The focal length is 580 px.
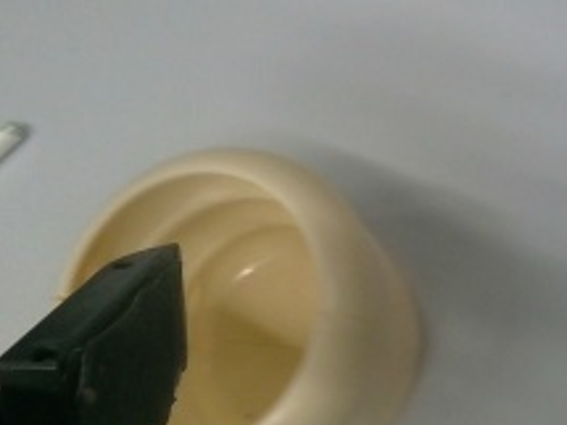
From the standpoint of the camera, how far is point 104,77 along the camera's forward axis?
335 mm

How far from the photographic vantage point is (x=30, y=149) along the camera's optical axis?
1.109 feet

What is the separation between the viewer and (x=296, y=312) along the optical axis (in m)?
0.24

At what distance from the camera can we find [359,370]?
0.15 m

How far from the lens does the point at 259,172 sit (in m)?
0.16

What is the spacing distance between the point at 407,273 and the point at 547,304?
5.8 cm

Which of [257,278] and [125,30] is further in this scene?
[125,30]

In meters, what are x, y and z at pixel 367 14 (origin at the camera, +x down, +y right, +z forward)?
(-0.098, 0.042, 0.287)

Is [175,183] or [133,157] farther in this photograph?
[133,157]

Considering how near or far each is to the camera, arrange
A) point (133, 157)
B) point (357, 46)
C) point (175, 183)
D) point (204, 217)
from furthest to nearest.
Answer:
point (133, 157) > point (357, 46) > point (204, 217) > point (175, 183)

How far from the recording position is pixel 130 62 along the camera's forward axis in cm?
33.2

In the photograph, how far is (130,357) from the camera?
78 mm

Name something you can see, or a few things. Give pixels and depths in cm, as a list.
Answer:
- holder (251, 328): 24.7 cm

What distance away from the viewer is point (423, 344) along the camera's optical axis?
0.746ft

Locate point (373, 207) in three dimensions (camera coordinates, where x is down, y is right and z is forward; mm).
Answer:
(-2, 40, 254)

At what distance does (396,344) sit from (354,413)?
36mm

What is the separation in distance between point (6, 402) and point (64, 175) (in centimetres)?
27.4

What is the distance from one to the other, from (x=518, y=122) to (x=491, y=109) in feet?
0.04
